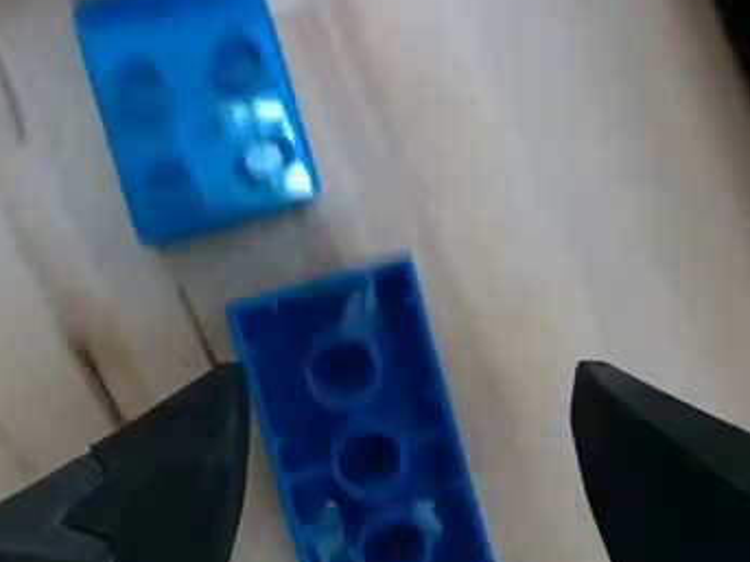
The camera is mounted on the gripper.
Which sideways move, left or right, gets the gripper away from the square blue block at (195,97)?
right
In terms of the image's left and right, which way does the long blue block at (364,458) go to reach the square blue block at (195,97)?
left
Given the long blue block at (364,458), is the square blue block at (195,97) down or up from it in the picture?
up
